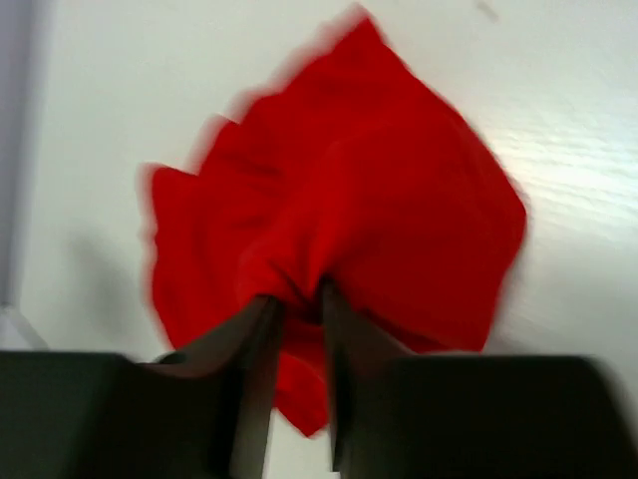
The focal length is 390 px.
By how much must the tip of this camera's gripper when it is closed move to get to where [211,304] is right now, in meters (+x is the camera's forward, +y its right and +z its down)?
(0.153, -0.077, 0.029)

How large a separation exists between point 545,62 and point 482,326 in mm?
144

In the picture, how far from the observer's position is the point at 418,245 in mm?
177

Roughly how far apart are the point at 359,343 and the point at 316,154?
195 millimetres

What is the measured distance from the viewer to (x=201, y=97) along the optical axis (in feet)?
1.232

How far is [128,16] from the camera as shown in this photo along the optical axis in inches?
17.98

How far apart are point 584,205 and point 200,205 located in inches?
9.67

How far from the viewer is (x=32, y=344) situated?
0.639 m

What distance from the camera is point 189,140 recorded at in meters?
0.387

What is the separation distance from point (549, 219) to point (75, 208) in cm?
57.7

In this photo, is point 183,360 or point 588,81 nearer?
point 183,360

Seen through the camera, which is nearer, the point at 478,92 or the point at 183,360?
the point at 183,360

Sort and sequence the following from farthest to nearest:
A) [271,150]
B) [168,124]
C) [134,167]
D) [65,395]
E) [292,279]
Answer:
1. [134,167]
2. [168,124]
3. [271,150]
4. [292,279]
5. [65,395]

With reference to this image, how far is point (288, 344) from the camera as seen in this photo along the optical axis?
13.5 centimetres

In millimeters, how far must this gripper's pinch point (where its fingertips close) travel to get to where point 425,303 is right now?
59

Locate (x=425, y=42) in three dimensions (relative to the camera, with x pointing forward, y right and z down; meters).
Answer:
(0.244, 0.067, -0.128)

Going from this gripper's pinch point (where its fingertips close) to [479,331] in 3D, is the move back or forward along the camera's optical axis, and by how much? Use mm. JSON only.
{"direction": "forward", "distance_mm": 50}

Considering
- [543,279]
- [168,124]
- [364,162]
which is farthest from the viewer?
[168,124]

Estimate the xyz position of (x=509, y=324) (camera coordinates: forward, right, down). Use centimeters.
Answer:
(21.6, 10.6, 4.4)

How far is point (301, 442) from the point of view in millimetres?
305

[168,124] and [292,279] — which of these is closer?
[292,279]

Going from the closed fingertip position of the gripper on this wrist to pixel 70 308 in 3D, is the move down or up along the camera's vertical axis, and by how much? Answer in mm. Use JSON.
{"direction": "down", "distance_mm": 75}

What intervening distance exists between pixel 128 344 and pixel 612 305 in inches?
18.46

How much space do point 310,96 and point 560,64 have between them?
14.6 centimetres

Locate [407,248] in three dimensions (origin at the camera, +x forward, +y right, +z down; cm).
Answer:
(17.3, 3.9, 0.2)

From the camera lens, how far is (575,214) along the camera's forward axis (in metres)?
0.198

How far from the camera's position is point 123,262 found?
466 millimetres
